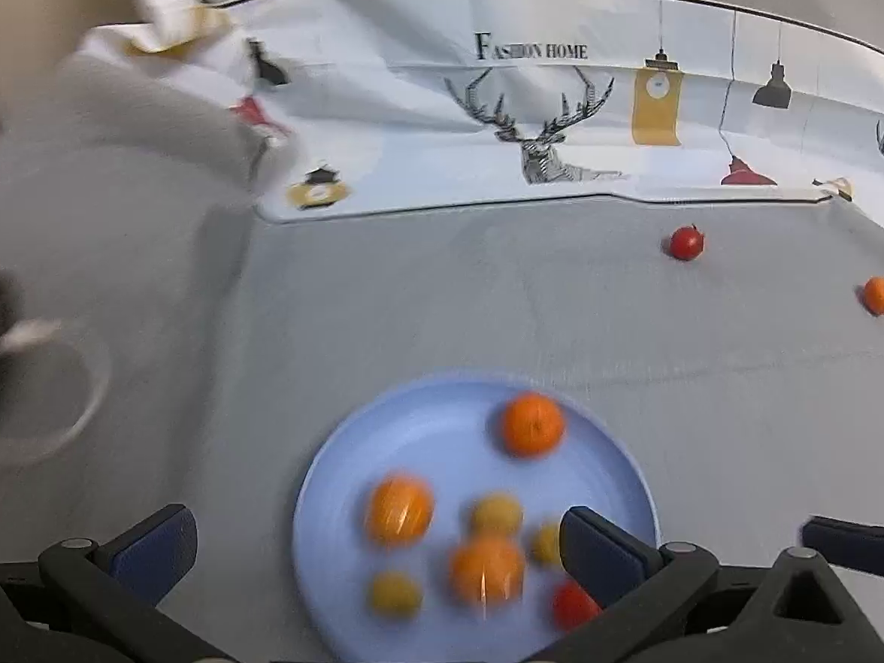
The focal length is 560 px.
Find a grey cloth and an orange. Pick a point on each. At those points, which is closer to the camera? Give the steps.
Grey cloth: pixel (763, 404), depth: about 34.6 cm
Orange: pixel (533, 420), depth: about 31.5 cm
Depths: 31.5 < 34.6
Answer: orange
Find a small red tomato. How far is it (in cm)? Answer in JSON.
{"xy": [570, 610], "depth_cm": 25.1}
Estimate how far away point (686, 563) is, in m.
0.086
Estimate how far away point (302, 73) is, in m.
0.492
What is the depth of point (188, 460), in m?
0.298
